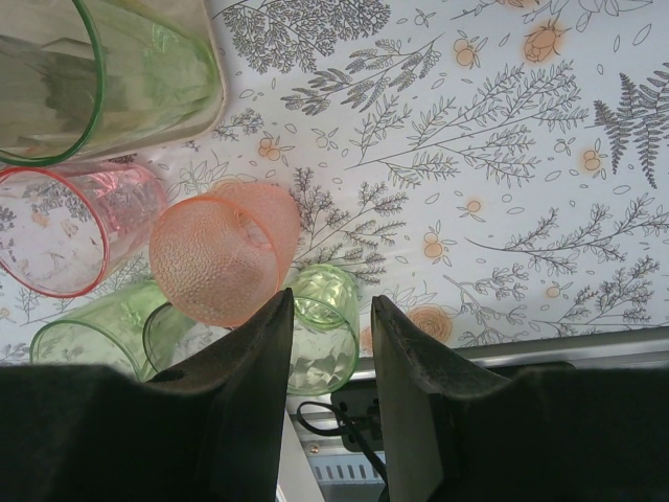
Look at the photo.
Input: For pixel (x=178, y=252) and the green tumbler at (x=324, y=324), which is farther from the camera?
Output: The green tumbler at (x=324, y=324), it's more distant.
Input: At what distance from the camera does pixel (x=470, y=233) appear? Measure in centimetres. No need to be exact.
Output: 30 cm.
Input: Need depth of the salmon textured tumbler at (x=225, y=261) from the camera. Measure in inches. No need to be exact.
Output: 11 in.
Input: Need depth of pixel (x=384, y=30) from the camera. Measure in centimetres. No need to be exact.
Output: Roughly 26 cm.
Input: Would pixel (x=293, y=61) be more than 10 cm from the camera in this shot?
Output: yes
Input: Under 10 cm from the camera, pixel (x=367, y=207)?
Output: no
